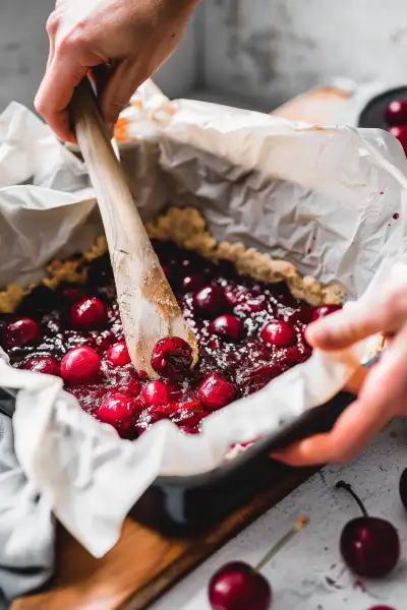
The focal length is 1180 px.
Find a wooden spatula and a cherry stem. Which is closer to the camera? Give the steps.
Wooden spatula: pixel (127, 242), depth ≈ 68.1 cm
Cherry stem: pixel (282, 542), depth ≈ 53.7 cm
Comparison: 53.7 < 68.1
Closer to the camera: cherry stem
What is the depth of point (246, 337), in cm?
71.6
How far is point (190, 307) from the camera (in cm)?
74.8
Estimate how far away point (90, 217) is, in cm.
77.2
